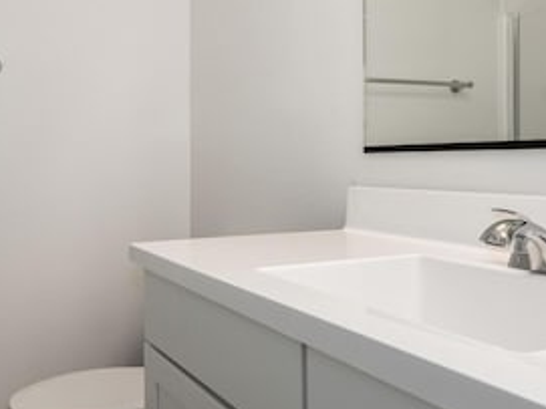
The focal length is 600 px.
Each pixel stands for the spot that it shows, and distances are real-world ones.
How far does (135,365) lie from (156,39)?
1.07 metres

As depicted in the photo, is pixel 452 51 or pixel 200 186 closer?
pixel 452 51

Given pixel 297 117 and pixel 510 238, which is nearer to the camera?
pixel 510 238

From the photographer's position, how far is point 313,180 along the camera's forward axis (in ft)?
4.79

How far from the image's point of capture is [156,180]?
191 cm

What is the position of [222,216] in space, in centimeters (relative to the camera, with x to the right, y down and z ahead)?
(-16, 3, 181)

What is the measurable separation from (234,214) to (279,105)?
368mm

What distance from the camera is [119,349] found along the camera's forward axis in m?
1.88

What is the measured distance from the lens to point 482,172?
1.12 metres

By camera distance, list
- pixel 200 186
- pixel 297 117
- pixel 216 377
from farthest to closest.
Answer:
pixel 200 186 > pixel 297 117 > pixel 216 377

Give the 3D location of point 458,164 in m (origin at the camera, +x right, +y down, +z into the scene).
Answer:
(0.31, -0.08, 1.16)

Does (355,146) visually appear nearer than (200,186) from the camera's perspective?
Yes

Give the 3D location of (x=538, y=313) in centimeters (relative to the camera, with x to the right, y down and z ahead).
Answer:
(32, 13, 87)

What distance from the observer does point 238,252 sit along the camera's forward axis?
3.25 feet

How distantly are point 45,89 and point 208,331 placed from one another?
3.76ft

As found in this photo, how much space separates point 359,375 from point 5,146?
4.54 feet

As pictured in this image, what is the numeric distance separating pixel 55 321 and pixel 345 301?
4.32ft

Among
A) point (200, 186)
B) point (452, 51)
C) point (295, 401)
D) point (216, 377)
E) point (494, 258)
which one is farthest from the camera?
point (200, 186)

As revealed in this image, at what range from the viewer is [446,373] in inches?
19.4

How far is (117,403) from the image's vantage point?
4.43 feet

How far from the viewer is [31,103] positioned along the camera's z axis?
1.66 m

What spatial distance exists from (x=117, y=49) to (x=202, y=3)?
31cm

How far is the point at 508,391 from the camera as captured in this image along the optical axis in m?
0.45
